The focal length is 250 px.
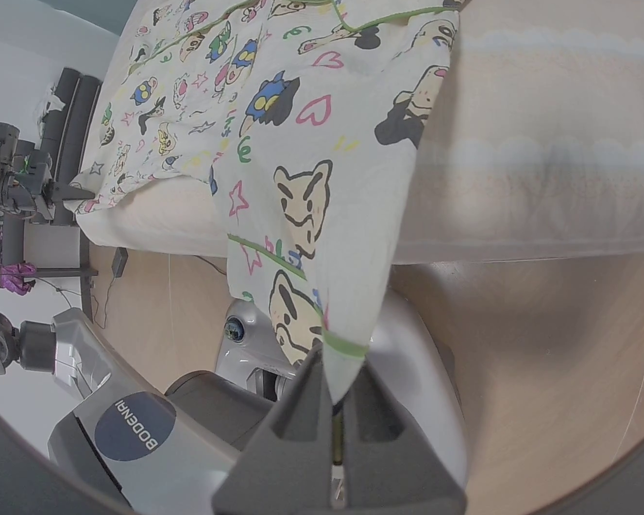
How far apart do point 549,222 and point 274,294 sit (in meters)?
0.165

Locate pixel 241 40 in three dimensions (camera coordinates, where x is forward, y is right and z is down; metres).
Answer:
(0.190, -0.085, -0.215)

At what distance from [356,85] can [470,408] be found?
0.674 m

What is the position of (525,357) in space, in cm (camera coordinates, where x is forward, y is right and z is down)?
(44.3, 43.3, 23.3)

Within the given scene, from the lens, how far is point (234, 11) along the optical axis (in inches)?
7.97

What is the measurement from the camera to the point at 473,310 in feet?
1.626

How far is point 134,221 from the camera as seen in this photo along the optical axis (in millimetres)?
337

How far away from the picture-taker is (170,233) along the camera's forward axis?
0.302 metres

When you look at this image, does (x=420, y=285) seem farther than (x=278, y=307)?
Yes

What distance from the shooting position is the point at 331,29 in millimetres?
130

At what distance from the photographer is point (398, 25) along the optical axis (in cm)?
11.6

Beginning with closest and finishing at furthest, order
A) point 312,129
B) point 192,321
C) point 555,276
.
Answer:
point 312,129 < point 555,276 < point 192,321

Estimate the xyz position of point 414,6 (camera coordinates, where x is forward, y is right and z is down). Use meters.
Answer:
(0.109, 0.062, -0.163)

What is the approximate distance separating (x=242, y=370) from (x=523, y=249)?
0.492 meters

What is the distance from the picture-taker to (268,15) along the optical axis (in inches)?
6.32

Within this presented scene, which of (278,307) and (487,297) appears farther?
(487,297)

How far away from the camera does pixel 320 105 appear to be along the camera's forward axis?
110 millimetres

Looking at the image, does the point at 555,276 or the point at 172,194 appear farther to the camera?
the point at 555,276

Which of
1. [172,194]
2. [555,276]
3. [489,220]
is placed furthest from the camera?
[555,276]

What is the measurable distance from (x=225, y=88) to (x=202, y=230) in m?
0.151

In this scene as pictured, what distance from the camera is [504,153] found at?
4.57 inches

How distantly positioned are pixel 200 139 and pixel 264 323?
0.322 meters

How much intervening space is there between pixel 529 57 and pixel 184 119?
312mm
